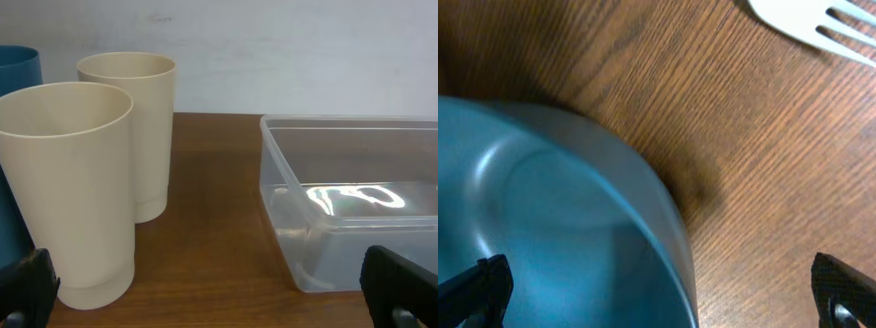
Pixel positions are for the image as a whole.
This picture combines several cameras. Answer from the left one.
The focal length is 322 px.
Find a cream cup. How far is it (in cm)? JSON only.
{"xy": [73, 190], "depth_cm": 19.1}
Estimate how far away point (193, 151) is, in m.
0.500
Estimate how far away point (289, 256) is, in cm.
30.5
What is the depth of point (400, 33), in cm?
58.6
